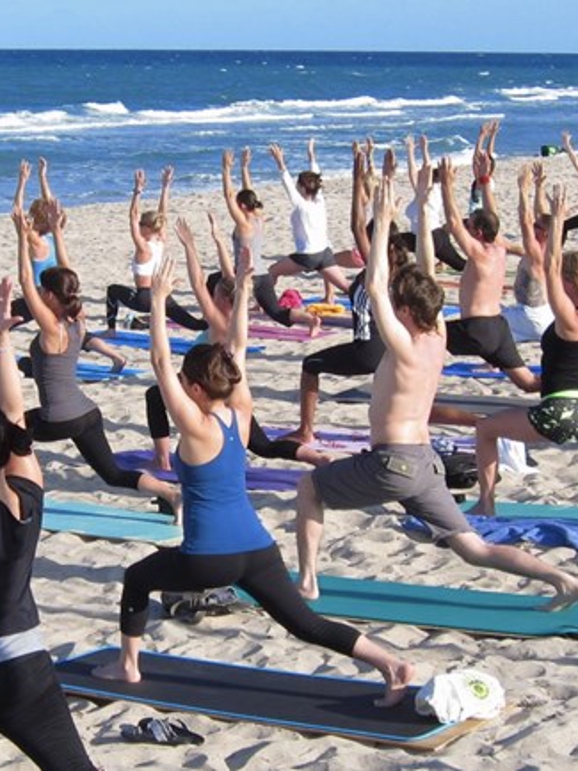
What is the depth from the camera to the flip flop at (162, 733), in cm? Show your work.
Opposite edges: (120, 729), (203, 737)
Physical span across the view ≈ 31.0 cm
Span in the image = √((203 − 120)² + (737 − 729)²) = 83 px
Focal length ≈ 1640 px
Distance = focal length × physical span / span in the image = 1640 × 31.0 / 83 = 612.5 cm
